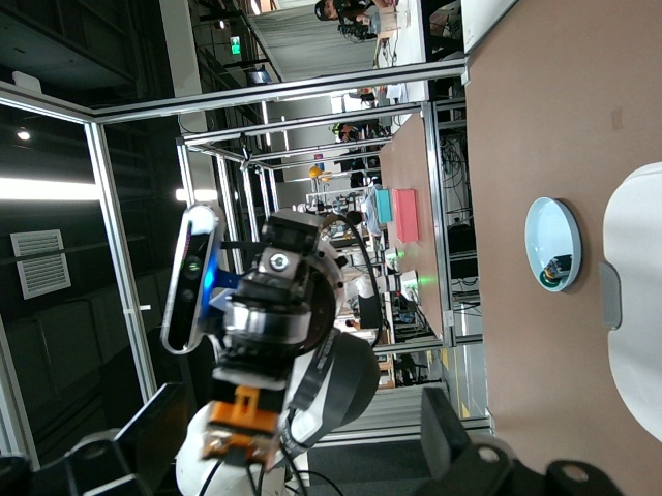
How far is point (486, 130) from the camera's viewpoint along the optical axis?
108.3cm

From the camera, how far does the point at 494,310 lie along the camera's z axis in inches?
46.15

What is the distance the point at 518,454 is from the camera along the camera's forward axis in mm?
1099

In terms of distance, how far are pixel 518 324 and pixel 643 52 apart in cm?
67.4

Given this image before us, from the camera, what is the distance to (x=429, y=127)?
1.956 m

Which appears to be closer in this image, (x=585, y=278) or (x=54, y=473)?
(x=54, y=473)

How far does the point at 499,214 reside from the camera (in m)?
1.053

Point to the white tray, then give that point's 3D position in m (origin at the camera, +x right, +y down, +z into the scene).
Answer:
(635,310), at (0.269, 0.054, 0.353)

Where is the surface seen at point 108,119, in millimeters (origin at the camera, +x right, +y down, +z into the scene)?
(-720, -417, 1268)

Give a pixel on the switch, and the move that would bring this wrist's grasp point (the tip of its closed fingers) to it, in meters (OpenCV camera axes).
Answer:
(239,422), offset (-0.067, 0.083, 0.165)

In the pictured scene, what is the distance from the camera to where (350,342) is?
441 millimetres

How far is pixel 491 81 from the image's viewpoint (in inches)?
39.60

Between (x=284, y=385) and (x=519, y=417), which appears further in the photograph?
(x=519, y=417)

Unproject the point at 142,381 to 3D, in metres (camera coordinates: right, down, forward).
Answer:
(-0.671, 0.464, 1.393)

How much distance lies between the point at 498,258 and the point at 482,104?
42.5 centimetres

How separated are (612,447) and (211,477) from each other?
2.204ft

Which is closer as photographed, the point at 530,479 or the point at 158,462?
the point at 530,479

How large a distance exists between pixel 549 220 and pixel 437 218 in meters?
1.219

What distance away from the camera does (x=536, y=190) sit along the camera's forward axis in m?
0.833
